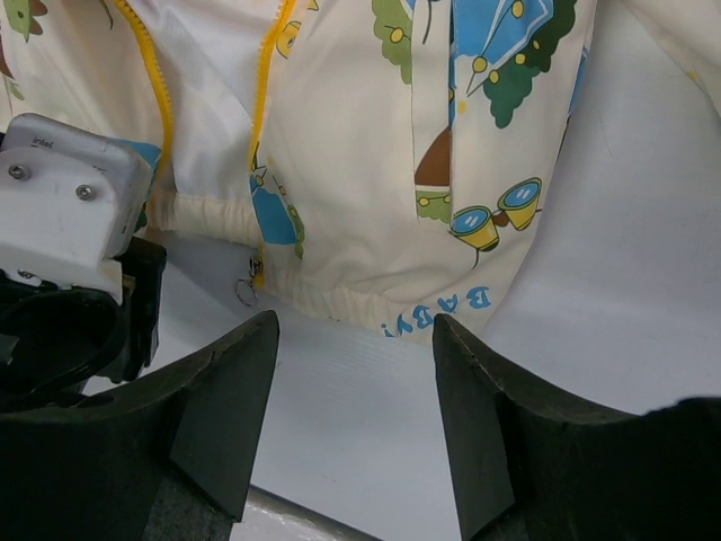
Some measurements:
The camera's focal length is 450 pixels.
Q1. Along the approach vector, what's the offset from the TCP to the yellow zipper teeth at (x=139, y=28)? Measure in cm. Just the number.
A1. 18.1

Q2. How far left/right must the TCP travel to sit in line with the yellow zipper teeth at (x=139, y=28)? Measure in cm. Just the number. Count right as positive.
A2. -12.7

